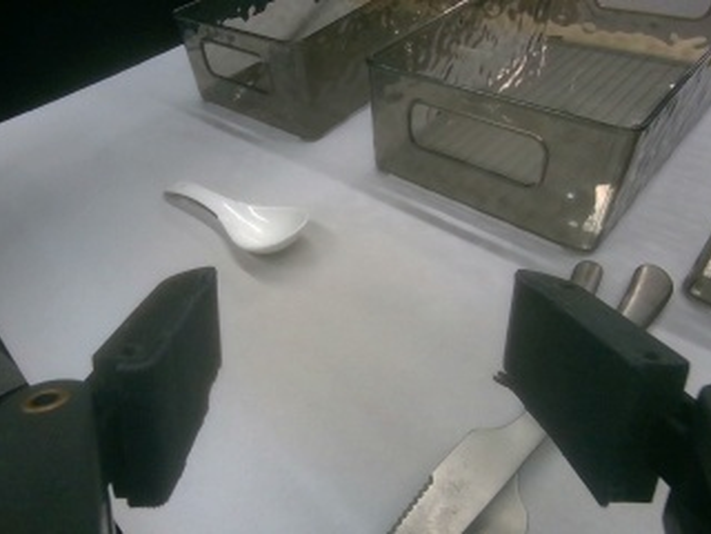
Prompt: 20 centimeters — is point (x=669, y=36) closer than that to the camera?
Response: No

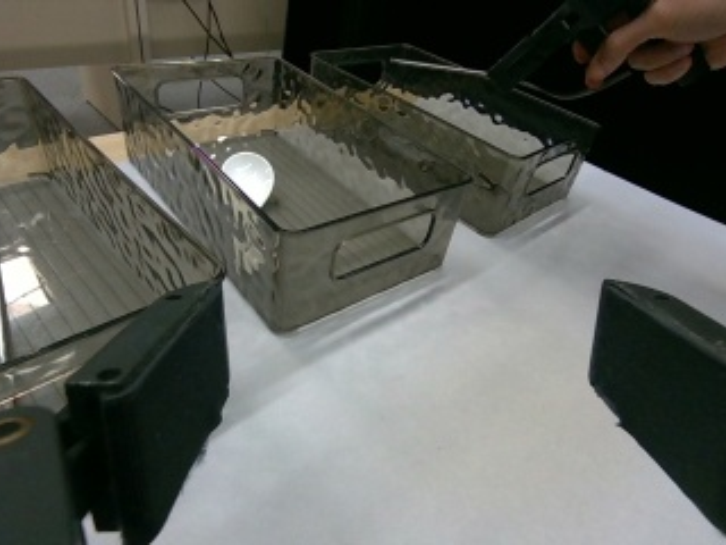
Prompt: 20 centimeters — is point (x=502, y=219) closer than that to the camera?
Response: No

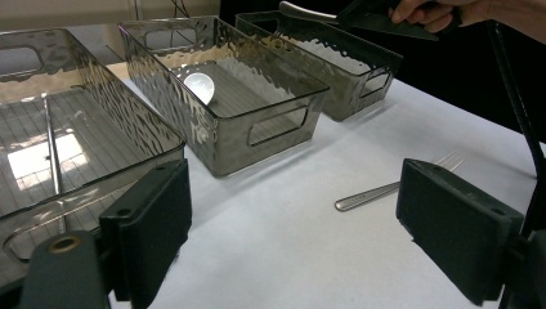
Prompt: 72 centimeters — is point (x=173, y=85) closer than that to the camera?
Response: Yes

